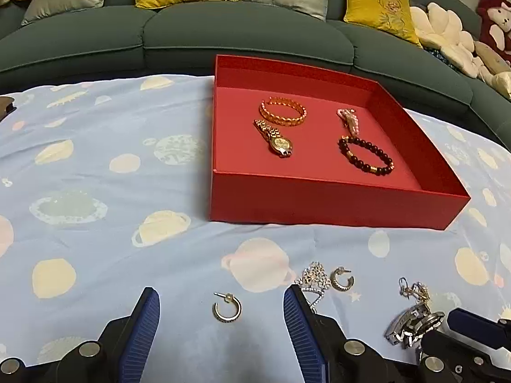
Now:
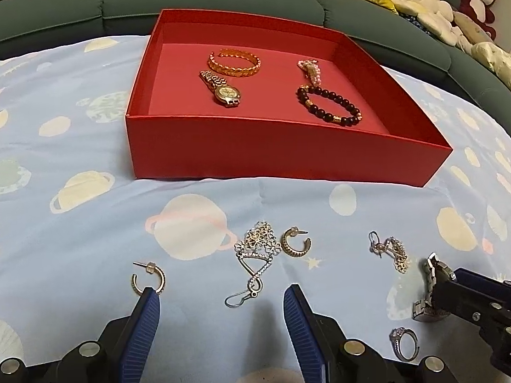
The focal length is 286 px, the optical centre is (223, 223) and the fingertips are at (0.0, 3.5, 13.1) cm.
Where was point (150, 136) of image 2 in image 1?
[228, 188]
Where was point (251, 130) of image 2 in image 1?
[308, 187]
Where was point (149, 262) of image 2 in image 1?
[228, 293]
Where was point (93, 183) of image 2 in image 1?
[171, 222]
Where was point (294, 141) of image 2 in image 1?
[341, 196]
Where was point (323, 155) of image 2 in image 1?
[365, 207]
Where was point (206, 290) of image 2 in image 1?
[272, 317]
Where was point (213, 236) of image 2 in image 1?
[277, 273]
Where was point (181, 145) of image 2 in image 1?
[255, 197]
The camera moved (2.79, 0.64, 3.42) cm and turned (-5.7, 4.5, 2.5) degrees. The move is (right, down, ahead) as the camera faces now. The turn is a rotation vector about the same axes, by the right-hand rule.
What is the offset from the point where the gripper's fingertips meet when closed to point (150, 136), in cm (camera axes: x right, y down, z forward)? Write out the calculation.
In image 1: (228, 188)
Lens distortion: too large to triangulate
Depth by eye ≈ 14.3 cm
Right of the camera ≈ -3.9 cm
Down from the camera ≈ -4.6 cm
From the fingertips = (right, down, depth) − fingertips = (-3.9, -4.6, 14.3) − (0.0, 3.5, 13.1) = (-3.9, -8.1, 1.2) cm
Would closing now pinch that exact spot? no
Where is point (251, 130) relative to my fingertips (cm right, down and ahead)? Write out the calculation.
In image 1: (308, 187)
Lens distortion: too large to triangulate
Depth by eye ≈ 14.7 cm
Right of the camera ≈ 1.5 cm
Down from the camera ≈ -5.0 cm
From the fingertips = (right, down, depth) − fingertips = (1.5, -5.0, 14.7) − (0.0, 3.5, 13.1) = (1.5, -8.5, 1.6) cm
Would closing now pinch that exact spot? no
